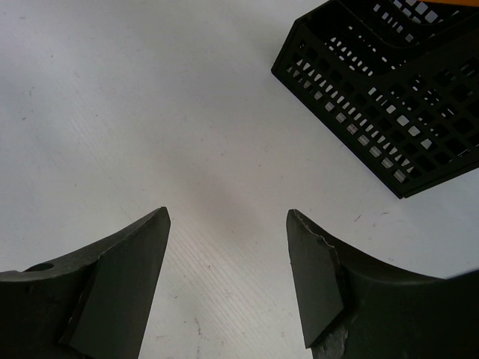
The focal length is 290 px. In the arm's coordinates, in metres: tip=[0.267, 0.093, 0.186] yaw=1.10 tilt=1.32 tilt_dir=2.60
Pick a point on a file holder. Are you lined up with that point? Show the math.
File holder: pixel (389, 90)
Spot straight below the gripper: (190, 265)
Offset right in the picture ≈ 0.191 m
Offset up in the picture ≈ 0.179 m
Picture right, in the arm's axes = (cos(yaw), sin(yaw)) = (cos(1.10), sin(1.10)) = (0.454, 0.891)
Picture up, in the arm's axes = (-sin(yaw), cos(yaw)) = (-0.891, 0.454)
Move = offset right × picture right + offset up × picture up = 0.191 × (0.454, 0.891) + 0.179 × (-0.891, 0.454) = (-0.073, 0.251) m
Target = tip + move = (0.267, 0.093) + (-0.073, 0.251) = (0.194, 0.344) m
Length of the move = √((-0.073)² + 0.251²) = 0.261 m
Lined up (within 0.02 m)? 0.261 ≥ 0.02, so no
